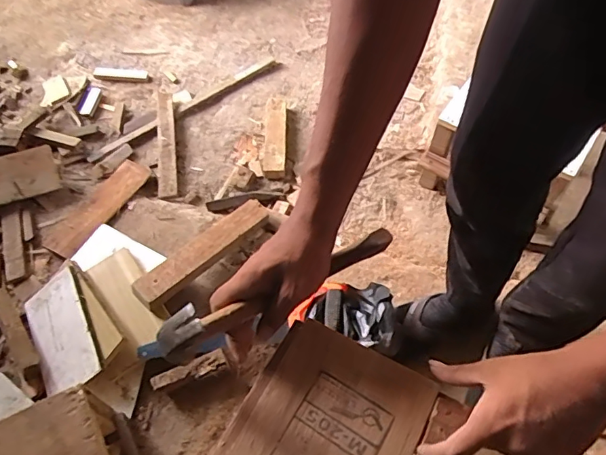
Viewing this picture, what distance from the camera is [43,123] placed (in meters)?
1.338

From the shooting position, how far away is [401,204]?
1.214 m

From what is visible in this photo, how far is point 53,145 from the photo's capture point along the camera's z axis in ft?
4.222

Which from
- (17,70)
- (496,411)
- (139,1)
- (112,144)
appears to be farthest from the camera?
(139,1)

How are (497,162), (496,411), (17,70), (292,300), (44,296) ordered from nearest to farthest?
(496,411), (292,300), (497,162), (44,296), (17,70)

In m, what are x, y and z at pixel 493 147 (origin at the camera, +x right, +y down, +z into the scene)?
(0.245, -0.104, 0.651)

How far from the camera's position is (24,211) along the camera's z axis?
3.879 feet

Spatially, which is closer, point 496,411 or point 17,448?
point 496,411

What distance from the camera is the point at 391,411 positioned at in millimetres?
454

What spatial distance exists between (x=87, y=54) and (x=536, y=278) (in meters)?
1.482

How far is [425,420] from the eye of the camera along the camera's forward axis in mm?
449

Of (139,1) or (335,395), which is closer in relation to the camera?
(335,395)

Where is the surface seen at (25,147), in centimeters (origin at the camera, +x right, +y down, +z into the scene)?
(-73.8, -21.4, 125.4)

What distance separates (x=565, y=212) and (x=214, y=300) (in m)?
0.908

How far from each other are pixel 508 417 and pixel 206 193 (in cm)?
102.5

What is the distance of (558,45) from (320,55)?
3.885ft

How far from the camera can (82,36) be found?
5.338 ft

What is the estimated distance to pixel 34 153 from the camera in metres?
1.240

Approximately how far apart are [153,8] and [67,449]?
148.9cm

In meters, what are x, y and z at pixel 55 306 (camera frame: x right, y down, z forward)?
(-0.525, 0.168, 1.004)

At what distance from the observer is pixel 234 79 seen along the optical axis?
148.5cm

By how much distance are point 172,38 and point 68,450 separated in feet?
4.407

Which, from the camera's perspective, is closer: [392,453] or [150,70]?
[392,453]
